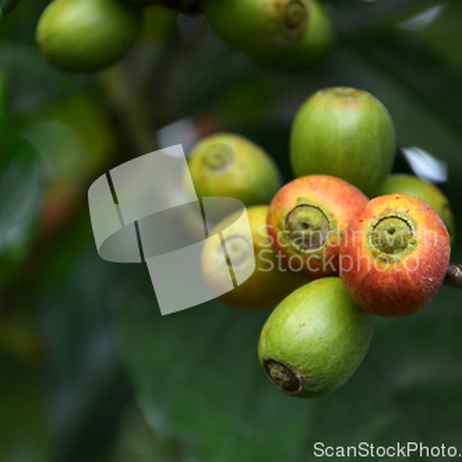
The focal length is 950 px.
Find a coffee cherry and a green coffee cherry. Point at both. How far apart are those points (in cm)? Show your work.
Coffee cherry: pixel (394, 256), depth ≈ 11.6 cm
Green coffee cherry: pixel (314, 339), depth ≈ 11.9 cm
Difference across the image ≈ 1.4 cm
Depth difference = 11.9 − 11.6 = 0.3 cm
Distance = √(difference across the image² + depth difference²) = √(1.4² + 0.3²) = 1.4 cm
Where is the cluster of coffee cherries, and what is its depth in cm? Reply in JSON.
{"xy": [327, 236], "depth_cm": 12.4}
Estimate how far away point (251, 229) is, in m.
0.133
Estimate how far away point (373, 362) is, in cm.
17.7
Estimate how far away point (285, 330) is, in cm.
12.0
